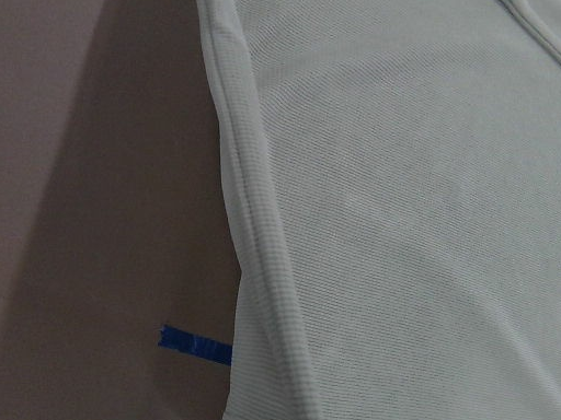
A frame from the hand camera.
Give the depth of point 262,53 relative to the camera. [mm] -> approx. 283 mm
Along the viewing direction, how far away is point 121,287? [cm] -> approx. 24.1 cm
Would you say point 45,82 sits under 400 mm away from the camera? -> yes
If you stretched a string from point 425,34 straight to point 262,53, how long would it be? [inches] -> approx. 5.1 in
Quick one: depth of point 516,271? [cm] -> approx. 37.7 cm
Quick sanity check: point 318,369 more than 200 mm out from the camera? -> yes
